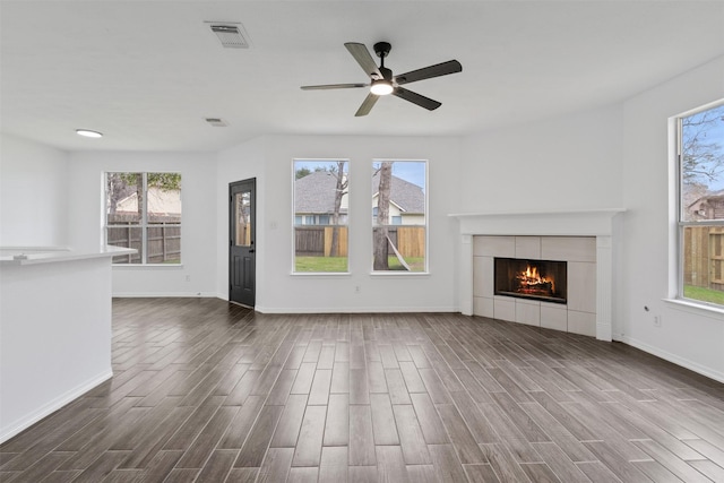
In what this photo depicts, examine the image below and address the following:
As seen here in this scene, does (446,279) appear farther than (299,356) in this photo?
Yes

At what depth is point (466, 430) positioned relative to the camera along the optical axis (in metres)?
2.27

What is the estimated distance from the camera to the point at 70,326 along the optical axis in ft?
8.82

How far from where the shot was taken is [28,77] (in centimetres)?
347

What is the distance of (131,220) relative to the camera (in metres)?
6.91

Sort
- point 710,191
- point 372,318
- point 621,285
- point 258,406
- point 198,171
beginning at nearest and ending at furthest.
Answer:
point 258,406, point 710,191, point 621,285, point 372,318, point 198,171

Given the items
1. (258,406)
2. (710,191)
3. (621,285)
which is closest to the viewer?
(258,406)

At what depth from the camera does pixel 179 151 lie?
21.9 feet

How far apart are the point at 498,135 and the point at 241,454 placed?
4986mm

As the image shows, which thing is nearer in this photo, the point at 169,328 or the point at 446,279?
the point at 169,328

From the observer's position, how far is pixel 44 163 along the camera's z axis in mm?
6242

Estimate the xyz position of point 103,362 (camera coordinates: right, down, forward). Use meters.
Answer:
(-2.18, 1.02, 3.03)

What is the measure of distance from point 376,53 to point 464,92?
1.34 m

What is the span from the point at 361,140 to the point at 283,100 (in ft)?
5.66

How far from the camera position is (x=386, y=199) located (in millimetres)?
5781

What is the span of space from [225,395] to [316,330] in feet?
6.04

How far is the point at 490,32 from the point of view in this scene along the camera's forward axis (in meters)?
2.71

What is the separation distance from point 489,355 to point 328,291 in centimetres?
265

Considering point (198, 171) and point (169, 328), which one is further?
point (198, 171)

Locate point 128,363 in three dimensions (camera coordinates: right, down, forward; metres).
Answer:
(-2.21, 1.15, 3.40)

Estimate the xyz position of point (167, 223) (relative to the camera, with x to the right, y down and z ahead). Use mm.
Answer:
(-3732, -348, 6922)

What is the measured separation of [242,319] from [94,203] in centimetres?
414

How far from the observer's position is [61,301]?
2.61 metres
